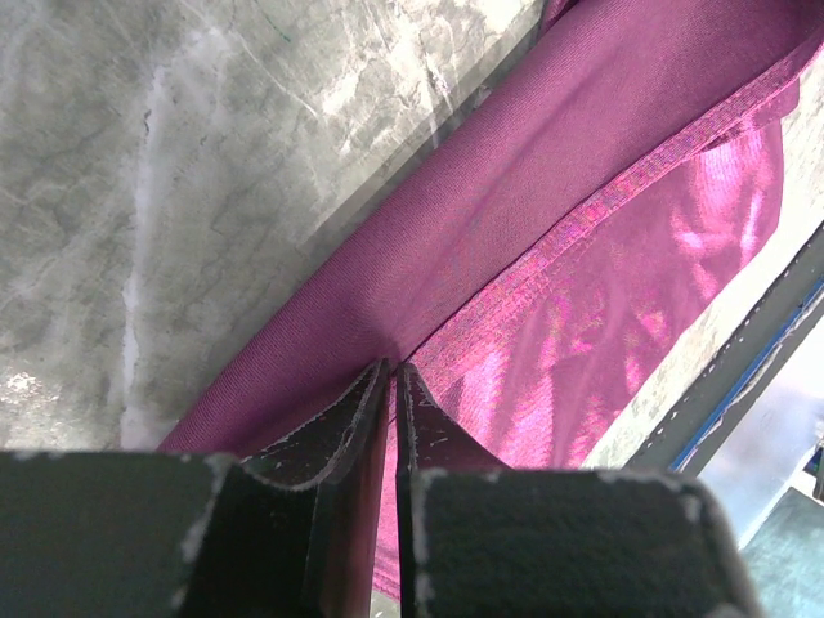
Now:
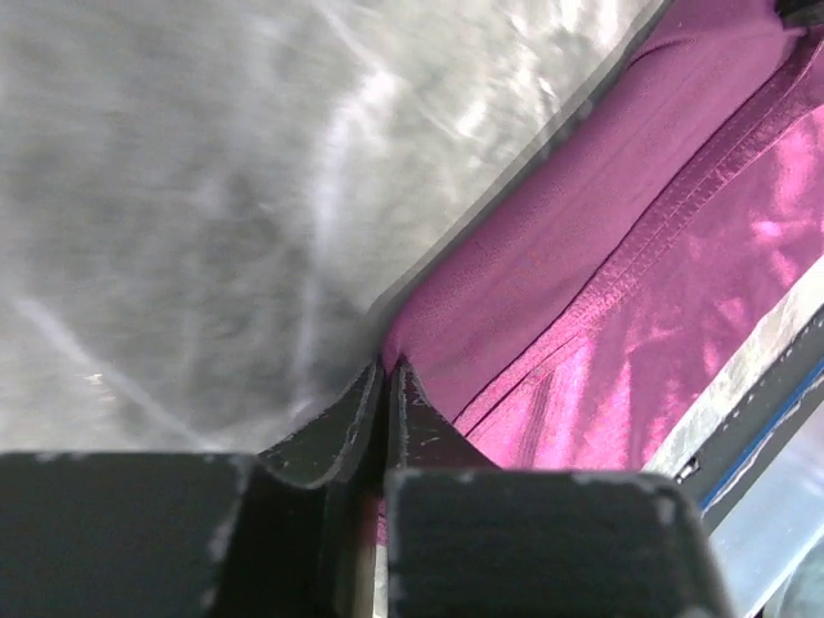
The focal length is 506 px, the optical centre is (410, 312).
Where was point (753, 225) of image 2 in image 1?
[676, 236]
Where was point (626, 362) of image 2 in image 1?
[545, 377]
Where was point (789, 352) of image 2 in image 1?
[712, 368]
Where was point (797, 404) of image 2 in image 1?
[720, 420]
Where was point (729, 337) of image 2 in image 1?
[651, 353]
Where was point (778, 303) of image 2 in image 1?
[698, 318]
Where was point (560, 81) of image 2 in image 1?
[449, 61]
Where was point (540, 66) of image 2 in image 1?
[424, 41]
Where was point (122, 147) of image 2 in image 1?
out of view
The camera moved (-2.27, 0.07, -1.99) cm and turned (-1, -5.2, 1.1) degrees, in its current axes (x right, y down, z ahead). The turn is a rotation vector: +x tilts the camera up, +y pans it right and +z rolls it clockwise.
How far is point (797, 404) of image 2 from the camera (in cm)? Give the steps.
In image 1: (720, 420)
Lens distortion: small
Corrected for the turn = (720, 420) rotated by (1, 5.2, -1.1) degrees = (788, 411)
Shift in x = 788 - 797 = -9 px, too small to triangulate
Depth ≈ 35.6 cm
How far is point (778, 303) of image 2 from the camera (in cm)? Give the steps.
In image 1: (698, 318)
Lens distortion: small
Corrected for the turn = (698, 318) rotated by (1, 5.2, -1.1) degrees = (762, 303)
Shift in x = 762 - 778 = -16 px
Pixels from centre = 762 - 410 = 352 px
Depth = (focal length × move right - pixels from centre × move ahead) / shift = (506 × (-2.27) - 352 × (-1.99)) / (-16) = (-1148.62 - (-700.48)) / (-16) = -448.14 / (-16) = 28.0 cm
